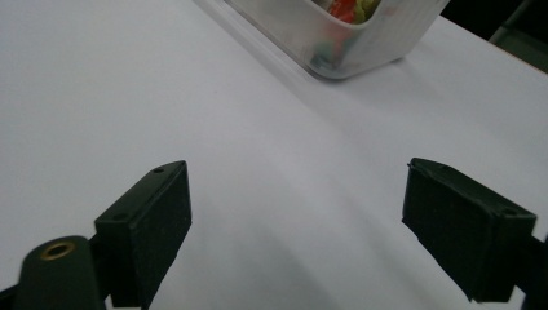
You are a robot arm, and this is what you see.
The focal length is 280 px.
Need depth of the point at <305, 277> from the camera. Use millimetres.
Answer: Roughly 130 mm from the viewpoint.
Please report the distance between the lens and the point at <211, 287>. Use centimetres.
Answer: 12.0 cm.
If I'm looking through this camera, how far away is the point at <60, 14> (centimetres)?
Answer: That's 22.2 cm.
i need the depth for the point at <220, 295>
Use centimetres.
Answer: I'd say 11.9 cm.
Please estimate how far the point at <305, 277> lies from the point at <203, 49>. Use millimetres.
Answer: About 188 mm.
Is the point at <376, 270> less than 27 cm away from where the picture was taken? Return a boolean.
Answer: True
